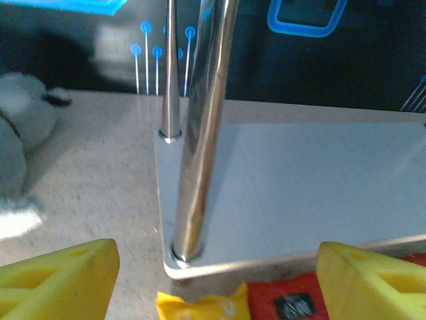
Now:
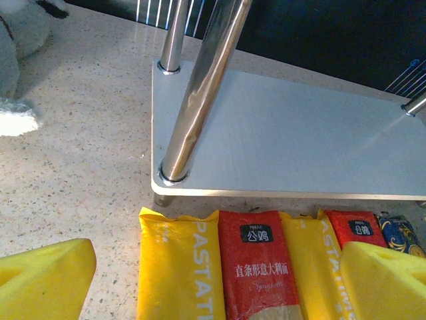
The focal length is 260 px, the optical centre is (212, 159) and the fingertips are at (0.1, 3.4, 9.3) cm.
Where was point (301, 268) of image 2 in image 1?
out of view
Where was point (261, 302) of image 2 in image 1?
out of view
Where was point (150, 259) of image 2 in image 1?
out of view
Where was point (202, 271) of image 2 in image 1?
out of view
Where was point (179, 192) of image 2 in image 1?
[195, 271]
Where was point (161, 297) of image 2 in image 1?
out of view
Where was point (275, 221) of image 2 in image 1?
[314, 286]
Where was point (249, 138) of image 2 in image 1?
[266, 193]
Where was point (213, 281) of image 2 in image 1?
out of view
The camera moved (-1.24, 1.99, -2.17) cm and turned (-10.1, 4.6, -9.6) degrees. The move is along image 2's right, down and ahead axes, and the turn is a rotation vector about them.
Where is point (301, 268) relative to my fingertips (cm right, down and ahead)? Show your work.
Match in image 1: out of view, so can't triangulate
Depth by eye: about 29.3 cm
Right of the camera = (x - centre x) * depth / focal length = (301 - 212) * 29.3 / 260 = 10.0 cm
Down from the camera = (y - centre y) * depth / focal length = (268 - 159) * 29.3 / 260 = 12.3 cm
Offset = (right, down, depth) - fingertips = (10.0, 12.3, 29.3) - (0.1, 3.4, 9.3) = (9.9, 8.9, 20.0) cm
Between the fingers? no
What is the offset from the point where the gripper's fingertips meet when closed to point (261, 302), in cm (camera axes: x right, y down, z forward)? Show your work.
Match in image 1: out of view, so can't triangulate
Depth by eye: about 25.4 cm
Right of the camera = (x - centre x) * depth / focal length = (261 - 212) * 25.4 / 260 = 4.8 cm
Down from the camera = (y - centre y) * depth / focal length = (302 - 159) * 25.4 / 260 = 14.0 cm
Offset = (right, down, depth) - fingertips = (4.8, 14.0, 25.4) - (0.1, 3.4, 9.3) = (4.7, 10.6, 16.1) cm
Between the fingers? no
